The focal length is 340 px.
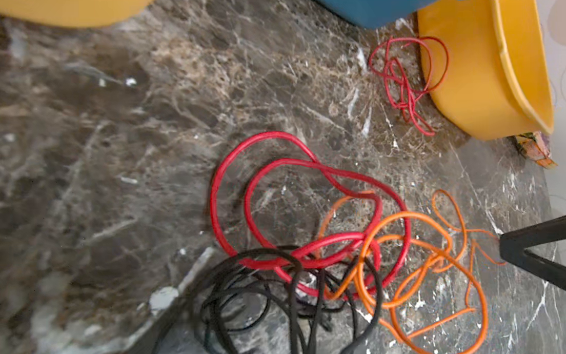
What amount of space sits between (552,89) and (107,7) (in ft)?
2.499

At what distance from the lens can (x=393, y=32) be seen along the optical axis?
0.269 m

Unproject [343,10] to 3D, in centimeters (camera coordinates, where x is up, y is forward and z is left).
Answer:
(8.9, 20.0, -3.6)

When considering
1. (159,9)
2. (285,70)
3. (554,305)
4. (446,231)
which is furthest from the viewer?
(554,305)

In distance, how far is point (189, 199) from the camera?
130 millimetres

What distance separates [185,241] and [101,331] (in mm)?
36

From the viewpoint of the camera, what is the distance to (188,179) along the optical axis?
0.131 m

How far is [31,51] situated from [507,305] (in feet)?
1.360

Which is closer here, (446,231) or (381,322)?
(381,322)

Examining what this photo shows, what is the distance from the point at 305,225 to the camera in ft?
0.548

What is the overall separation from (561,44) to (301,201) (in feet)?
2.314

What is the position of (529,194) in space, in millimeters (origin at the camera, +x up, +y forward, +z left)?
(-24, 471, -354)

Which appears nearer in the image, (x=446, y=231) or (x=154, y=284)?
(x=154, y=284)

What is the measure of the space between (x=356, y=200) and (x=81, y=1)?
0.150m

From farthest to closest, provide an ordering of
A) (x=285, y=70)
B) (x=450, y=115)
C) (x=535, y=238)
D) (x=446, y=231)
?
(x=450, y=115) > (x=446, y=231) > (x=535, y=238) > (x=285, y=70)

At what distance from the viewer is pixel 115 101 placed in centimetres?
12.0

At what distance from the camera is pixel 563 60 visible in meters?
0.605

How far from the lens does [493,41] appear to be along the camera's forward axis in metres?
0.234

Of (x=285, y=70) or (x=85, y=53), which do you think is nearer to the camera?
(x=85, y=53)

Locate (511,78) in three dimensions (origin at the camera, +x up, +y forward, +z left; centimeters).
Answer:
(6.4, 23.4, -16.0)

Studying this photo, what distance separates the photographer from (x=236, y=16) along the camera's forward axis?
162 millimetres

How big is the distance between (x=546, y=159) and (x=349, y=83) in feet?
1.415

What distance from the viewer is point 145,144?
0.123m
